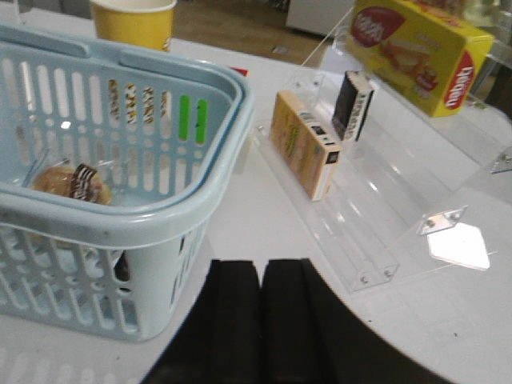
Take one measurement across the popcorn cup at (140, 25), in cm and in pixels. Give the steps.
True size: about 10.0 cm
Edges: (95, 25), (172, 25)
Apparent size = 172 - 95 = 77 px
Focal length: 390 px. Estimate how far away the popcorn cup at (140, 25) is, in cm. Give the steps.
Depth = focal length * true size / apparent size = 390 * 10.0 / 77 = 50.6 cm
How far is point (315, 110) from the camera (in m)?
0.548
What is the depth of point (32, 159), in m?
0.474
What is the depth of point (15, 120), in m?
0.447
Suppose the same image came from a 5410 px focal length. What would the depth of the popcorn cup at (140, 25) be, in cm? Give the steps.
Depth = focal length * true size / apparent size = 5410 * 10.0 / 77 = 702.6 cm
